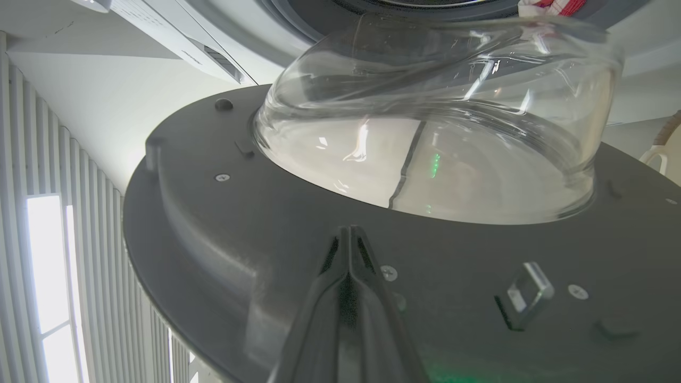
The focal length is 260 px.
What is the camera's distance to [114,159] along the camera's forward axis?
1.376 meters

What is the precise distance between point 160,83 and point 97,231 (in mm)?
867

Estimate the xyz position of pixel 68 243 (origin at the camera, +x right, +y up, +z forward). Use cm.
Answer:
(-132.3, -14.4, 120.4)

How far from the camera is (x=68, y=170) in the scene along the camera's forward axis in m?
1.229

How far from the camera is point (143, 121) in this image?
126.0 cm

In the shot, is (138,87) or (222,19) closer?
(222,19)

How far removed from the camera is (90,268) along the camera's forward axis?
130.0 cm

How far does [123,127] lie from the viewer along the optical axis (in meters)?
1.268

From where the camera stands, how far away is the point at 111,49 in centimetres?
105.7

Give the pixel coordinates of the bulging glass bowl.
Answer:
(436, 132)

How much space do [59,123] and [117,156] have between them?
275mm

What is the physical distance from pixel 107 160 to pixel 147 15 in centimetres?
153.5

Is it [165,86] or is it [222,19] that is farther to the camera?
[165,86]

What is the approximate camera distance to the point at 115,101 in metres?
1.182

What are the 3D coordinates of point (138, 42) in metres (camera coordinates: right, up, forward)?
(-0.898, 0.762, 1.105)

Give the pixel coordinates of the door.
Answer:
[256,250]

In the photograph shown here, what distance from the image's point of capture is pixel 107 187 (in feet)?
4.689

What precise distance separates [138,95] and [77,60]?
0.255 metres
